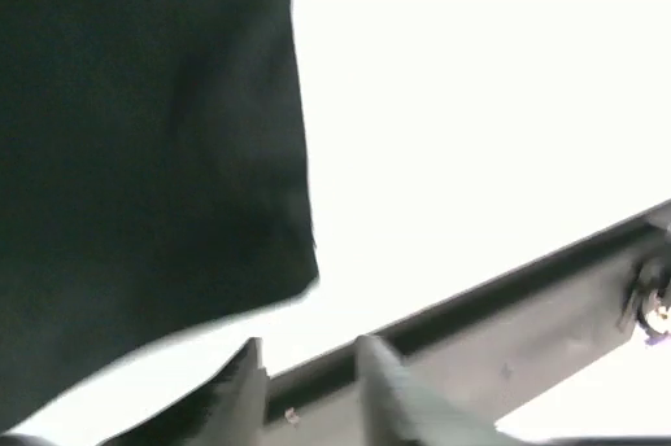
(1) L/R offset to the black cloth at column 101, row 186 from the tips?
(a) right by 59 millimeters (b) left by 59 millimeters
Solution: b
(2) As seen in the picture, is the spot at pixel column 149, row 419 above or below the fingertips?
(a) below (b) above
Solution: a
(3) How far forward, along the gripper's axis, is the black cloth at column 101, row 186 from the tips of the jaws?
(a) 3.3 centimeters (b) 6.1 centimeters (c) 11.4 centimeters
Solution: a
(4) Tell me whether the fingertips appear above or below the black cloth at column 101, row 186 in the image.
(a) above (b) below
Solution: b
